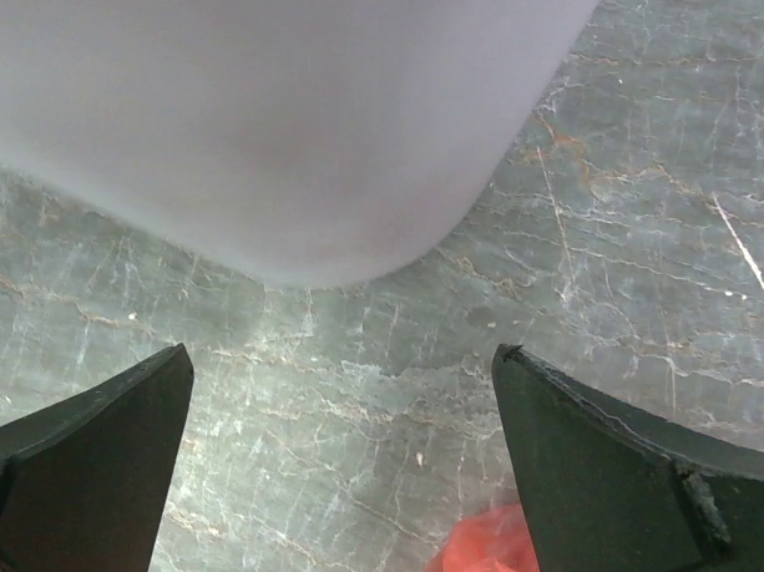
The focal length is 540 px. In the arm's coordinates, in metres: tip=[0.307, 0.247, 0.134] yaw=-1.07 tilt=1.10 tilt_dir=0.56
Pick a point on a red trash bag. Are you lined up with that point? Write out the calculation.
Red trash bag: at (486, 563)
Going straight down, the gripper lands at: (369, 381)
Gap right in the image ≈ 0.052 m
Gap up in the image ≈ -0.080 m
Image right, in the arm's axes = (cos(yaw), sin(yaw)) = (cos(-1.07), sin(-1.07)) = (0.480, -0.877)
Image up, in the arm's axes = (-sin(yaw), cos(yaw)) = (0.877, 0.480)
Move = gap right · image right + gap up · image up = 0.052 · (0.480, -0.877) + (-0.080) · (0.877, 0.480) = (-0.045, -0.084) m
New position = tip + move = (0.307, 0.247) + (-0.045, -0.084) = (0.262, 0.163) m
Length of the move = √((-0.045)² + (-0.084)²) = 0.095 m
Lined up (within 0.02 m)? 0.095 ≥ 0.02, so no
